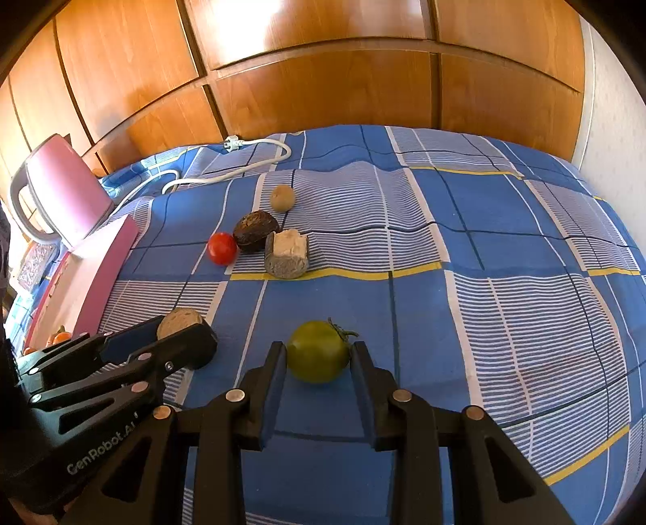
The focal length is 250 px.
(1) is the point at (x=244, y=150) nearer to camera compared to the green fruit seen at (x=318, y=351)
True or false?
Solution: false
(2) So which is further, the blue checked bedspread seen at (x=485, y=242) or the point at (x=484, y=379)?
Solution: the blue checked bedspread seen at (x=485, y=242)
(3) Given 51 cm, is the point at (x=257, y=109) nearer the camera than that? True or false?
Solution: true
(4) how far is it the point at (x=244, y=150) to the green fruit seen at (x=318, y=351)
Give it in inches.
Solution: around 14.1 in
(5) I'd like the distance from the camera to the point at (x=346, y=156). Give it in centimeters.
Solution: around 27.3 cm
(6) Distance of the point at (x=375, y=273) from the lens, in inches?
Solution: around 6.7 in
